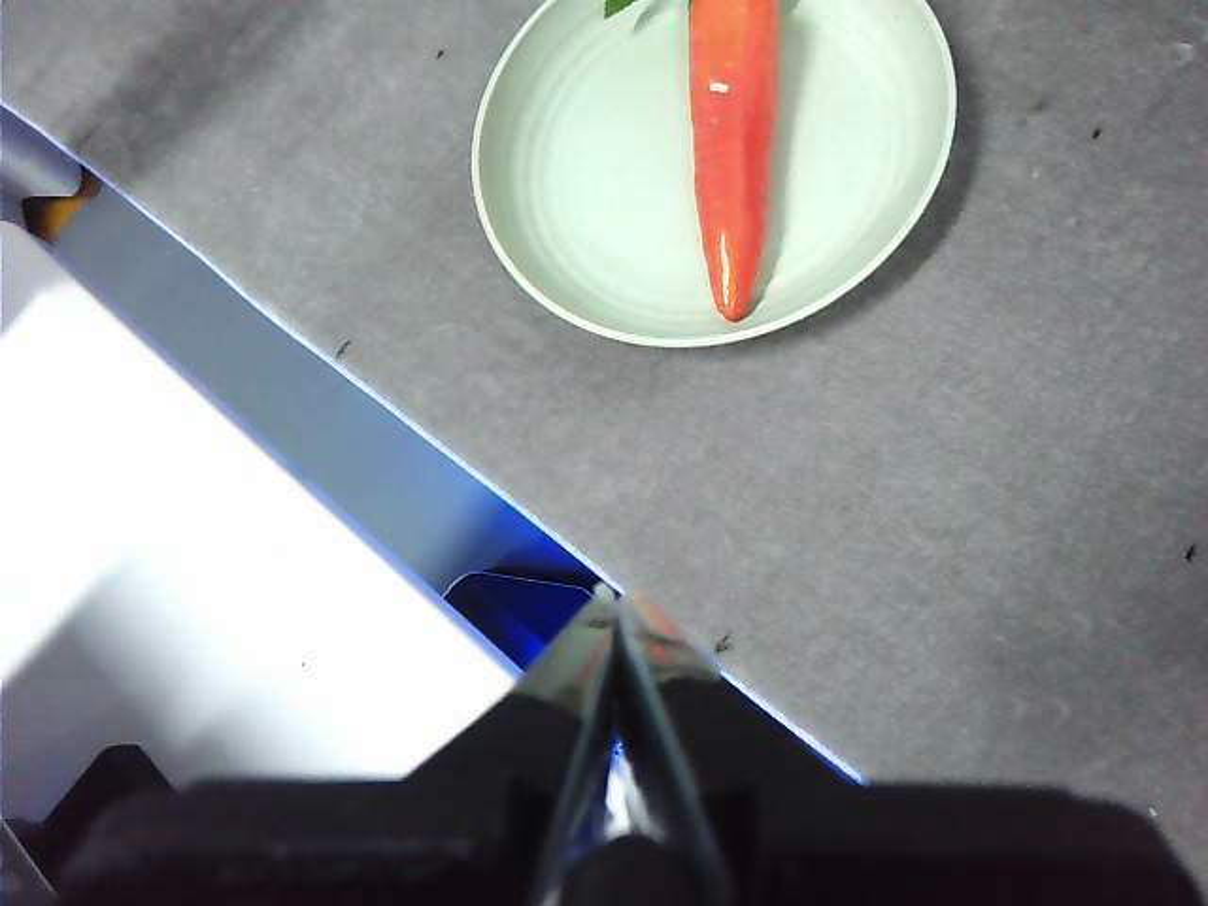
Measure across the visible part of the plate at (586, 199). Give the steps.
Actual span ≈ 19.3 cm
Edges: (472, 173), (940, 173)
Span in pixels = 940 - 472 = 468 px
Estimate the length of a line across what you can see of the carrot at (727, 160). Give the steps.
Actual span ≈ 3.0 cm
Edges: (695, 160), (769, 160)
Span in pixels = 769 - 695 = 74 px
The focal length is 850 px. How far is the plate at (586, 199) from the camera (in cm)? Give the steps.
Depth = focal length · actual span / span in pixels = 850 · 19.3 / 468 = 35.1 cm
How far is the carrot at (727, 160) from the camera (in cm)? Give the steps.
Depth = focal length · actual span / span in pixels = 850 · 3.0 / 74 = 34.5 cm
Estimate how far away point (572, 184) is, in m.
0.386
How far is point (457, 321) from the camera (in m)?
0.386
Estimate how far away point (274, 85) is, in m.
0.449
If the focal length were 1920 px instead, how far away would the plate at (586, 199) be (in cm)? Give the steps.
Depth = focal length · actual span / span in pixels = 1920 · 19.3 / 468 = 79.2 cm
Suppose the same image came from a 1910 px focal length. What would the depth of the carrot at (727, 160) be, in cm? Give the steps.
Depth = focal length · actual span / span in pixels = 1910 · 3.0 / 74 = 77.4 cm
